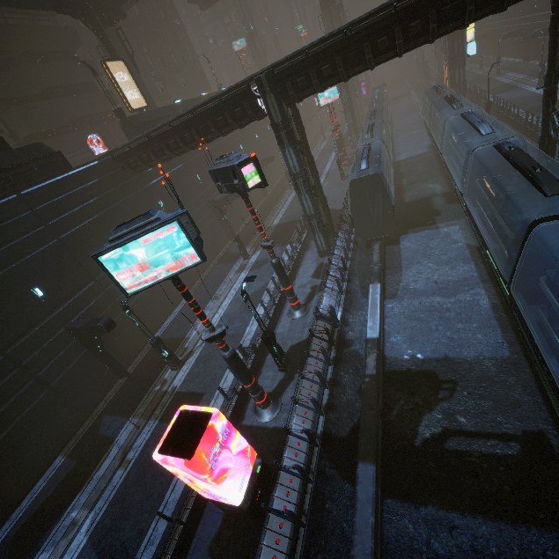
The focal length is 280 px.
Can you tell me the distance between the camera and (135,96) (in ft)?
93.8

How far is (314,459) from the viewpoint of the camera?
10.3m

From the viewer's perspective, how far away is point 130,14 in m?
38.4

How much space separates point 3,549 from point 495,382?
858 inches

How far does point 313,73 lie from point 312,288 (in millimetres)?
11856

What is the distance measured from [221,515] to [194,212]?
2417cm

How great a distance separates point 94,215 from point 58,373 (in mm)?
10174

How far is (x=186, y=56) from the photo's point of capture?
45.4 m

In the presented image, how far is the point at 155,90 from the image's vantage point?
1512 inches

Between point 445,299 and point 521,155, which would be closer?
point 521,155

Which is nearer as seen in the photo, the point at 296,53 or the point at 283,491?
the point at 283,491

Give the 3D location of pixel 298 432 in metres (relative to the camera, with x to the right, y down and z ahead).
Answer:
(0.72, 5.61, 10.31)

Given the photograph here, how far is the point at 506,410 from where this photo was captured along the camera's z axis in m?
10.2

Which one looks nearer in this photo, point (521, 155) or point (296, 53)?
point (521, 155)

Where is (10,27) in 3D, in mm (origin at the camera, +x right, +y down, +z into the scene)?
(-24012, -22462, 25205)

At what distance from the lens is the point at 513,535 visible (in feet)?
25.6

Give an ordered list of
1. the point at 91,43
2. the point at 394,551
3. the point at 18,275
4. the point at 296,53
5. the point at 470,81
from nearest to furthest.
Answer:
the point at 394,551
the point at 296,53
the point at 18,275
the point at 91,43
the point at 470,81

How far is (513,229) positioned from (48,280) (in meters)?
25.0

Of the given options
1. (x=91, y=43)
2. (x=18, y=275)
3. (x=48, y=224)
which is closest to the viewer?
(x=18, y=275)

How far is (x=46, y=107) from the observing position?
88.3 feet

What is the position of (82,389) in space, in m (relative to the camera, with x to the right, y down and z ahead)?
(-11.89, 6.64, 17.02)

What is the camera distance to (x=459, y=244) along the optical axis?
1837 cm

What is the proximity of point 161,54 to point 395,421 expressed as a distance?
52891mm
